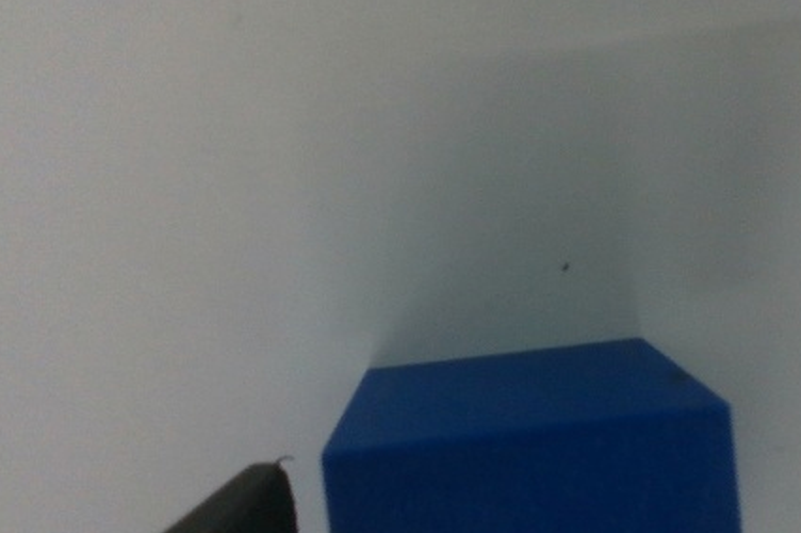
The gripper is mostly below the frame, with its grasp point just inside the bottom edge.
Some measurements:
### Could you work out how far sideways the hand must move to line up with the blue cube at (530, 477)?
0.3 centimetres to the left

